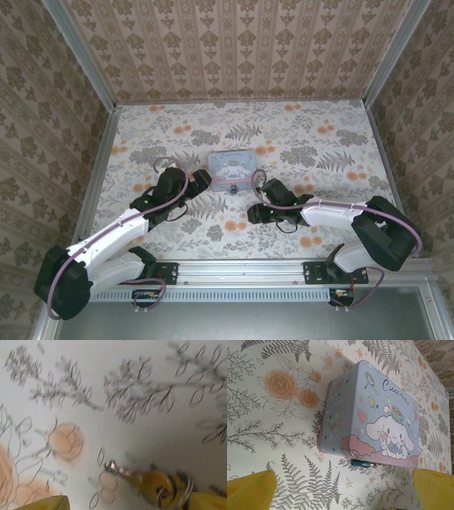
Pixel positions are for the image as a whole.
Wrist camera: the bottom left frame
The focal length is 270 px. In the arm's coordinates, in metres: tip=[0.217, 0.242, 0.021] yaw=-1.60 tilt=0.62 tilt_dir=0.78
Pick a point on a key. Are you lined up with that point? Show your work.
Key: pixel (150, 486)
Where the gripper would land if it went straight down: (142, 497)
Offset right in the image ≈ 0.004 m
Offset up in the image ≈ 0.005 m
Image right, in the arm's axes = (cos(yaw), sin(yaw)) = (cos(-1.60), sin(-1.60)) = (-0.029, -1.000)
Image up, in the arm's axes = (-sin(yaw), cos(yaw)) = (1.000, -0.029)
Move = offset right * image right + offset up * image up = 0.004 * (-0.029, -1.000) + 0.005 * (1.000, -0.029) = (0.005, -0.004) m
New position = tip + move = (0.217, 0.242) + (0.005, -0.004) = (0.222, 0.238) m
Length of the move = sqrt(0.005^2 + (-0.004)^2) = 0.006 m
Lined up (within 0.02 m)? 0.006 < 0.02, so yes
